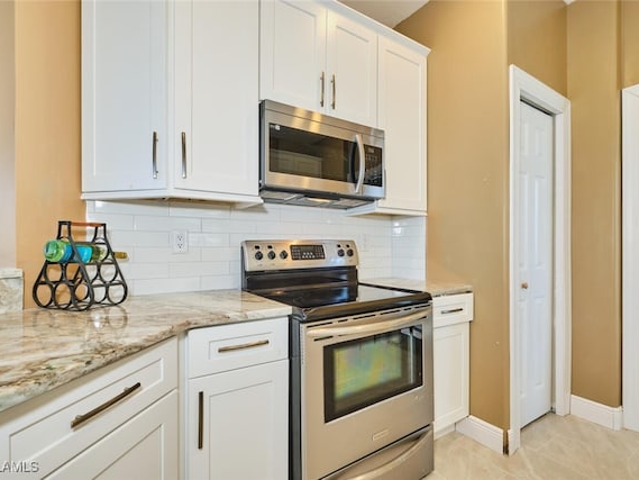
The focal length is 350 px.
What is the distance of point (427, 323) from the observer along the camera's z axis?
5.86 feet

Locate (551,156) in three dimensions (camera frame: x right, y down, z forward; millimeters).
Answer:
(1591, -568, 2391)

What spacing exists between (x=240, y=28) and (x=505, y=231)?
66.6 inches

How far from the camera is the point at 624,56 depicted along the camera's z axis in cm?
221

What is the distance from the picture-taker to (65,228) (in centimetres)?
146

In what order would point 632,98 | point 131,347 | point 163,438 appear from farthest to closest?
point 632,98 > point 163,438 > point 131,347

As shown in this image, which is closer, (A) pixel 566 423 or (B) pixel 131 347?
(B) pixel 131 347

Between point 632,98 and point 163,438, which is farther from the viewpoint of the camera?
point 632,98

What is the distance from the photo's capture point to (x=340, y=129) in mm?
1914

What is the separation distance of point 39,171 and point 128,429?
3.50ft

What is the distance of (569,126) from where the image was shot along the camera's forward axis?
7.83 ft

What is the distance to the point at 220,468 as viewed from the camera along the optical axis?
1265 mm

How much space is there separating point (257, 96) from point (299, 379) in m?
1.29

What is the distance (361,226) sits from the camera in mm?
2492

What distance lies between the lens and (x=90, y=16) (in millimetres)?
1516

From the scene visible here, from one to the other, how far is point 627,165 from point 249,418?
258 centimetres

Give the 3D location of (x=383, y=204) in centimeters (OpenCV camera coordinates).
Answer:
(39, -22, 215)

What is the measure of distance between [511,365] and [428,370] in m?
0.52

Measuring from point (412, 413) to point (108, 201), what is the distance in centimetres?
176

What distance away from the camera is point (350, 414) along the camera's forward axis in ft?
4.91

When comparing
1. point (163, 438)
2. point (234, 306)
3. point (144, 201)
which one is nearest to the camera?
point (163, 438)

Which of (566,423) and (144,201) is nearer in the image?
(144,201)

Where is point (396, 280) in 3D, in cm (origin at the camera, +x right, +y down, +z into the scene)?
(53, 27, 238)
